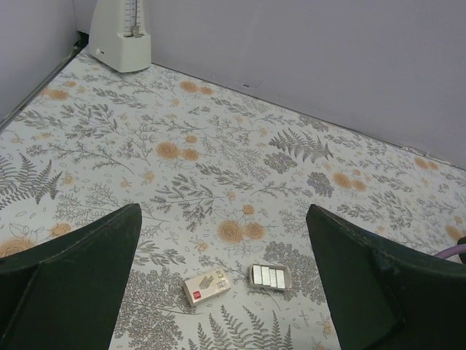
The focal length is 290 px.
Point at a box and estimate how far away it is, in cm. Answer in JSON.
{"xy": [212, 284], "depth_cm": 36.6}
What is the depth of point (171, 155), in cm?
50.0
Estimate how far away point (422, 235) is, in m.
0.561
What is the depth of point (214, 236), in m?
0.429
